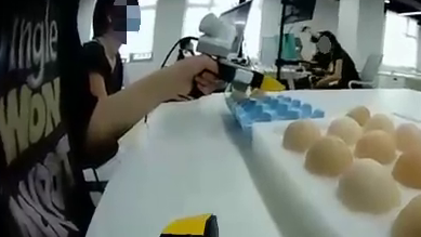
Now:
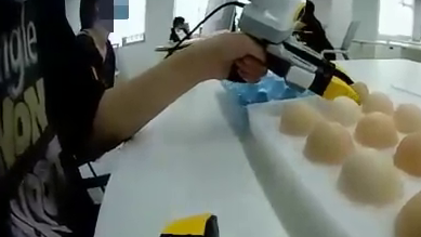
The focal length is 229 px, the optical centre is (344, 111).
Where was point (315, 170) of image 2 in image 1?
[315, 181]
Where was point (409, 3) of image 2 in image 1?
[413, 34]
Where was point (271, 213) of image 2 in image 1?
[268, 223]
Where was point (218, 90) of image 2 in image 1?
[222, 110]
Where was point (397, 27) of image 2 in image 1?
[401, 58]
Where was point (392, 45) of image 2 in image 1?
[396, 76]
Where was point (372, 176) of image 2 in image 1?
[371, 185]
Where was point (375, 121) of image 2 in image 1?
[374, 138]
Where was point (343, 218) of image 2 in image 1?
[340, 223]
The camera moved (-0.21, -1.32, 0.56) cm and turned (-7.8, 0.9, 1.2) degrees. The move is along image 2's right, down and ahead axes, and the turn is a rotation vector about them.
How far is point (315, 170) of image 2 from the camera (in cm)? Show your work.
Same point in image 1: (315, 181)
Lens distortion: small
Corrected for the turn = (315, 181) rotated by (7.8, -0.9, -1.2) degrees = (313, 149)
Parallax in y = 149 - 170 = -21 px
Pixels from centre = 149 - 111 = 38 px
Depth = (focal length * move down - pixels from centre * move ahead) / parallax = (229 * (-1.32) - 38 * 0.56) / (-21) = (-302.28 - 21.28) / (-21) = -323.56 / (-21) = 15.4 cm
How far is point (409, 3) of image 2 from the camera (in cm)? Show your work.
Same point in image 1: (413, 34)
Lens distortion: too large to triangulate
Estimated depth ≈ 572.6 cm
